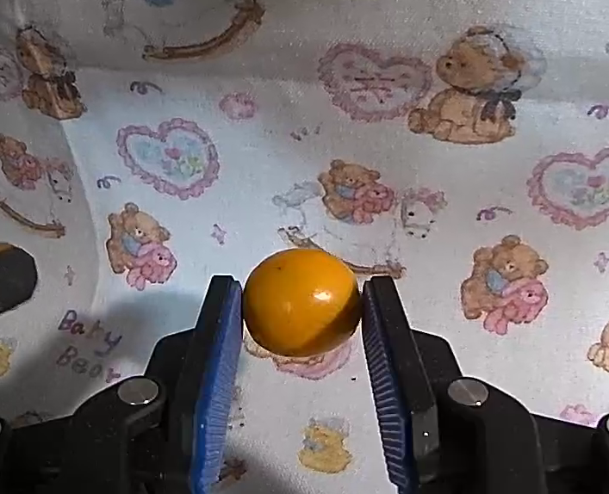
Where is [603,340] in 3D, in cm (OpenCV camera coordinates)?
(10.3, 3.6, 16.1)

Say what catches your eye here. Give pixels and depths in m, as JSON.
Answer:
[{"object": "small orange fruit", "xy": [301, 300], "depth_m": 0.118}]

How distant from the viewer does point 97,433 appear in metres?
0.069

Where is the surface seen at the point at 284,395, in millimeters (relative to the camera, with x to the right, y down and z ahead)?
(-6, 49, 170)

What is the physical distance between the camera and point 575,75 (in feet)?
0.376

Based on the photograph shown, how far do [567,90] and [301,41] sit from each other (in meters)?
0.070

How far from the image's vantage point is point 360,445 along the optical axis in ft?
0.509

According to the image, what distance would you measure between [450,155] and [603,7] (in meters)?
0.060

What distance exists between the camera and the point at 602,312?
0.163 meters

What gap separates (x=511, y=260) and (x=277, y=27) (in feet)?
0.344

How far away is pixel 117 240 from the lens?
0.197 metres

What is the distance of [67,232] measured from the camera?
0.659ft

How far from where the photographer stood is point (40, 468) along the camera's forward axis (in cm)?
6.8

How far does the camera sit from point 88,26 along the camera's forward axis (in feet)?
0.438

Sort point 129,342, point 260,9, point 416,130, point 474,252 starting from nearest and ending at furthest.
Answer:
1. point 260,9
2. point 416,130
3. point 474,252
4. point 129,342

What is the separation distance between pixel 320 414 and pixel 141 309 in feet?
0.261

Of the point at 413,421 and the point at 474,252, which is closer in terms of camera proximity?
the point at 413,421

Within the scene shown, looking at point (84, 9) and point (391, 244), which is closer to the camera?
point (84, 9)
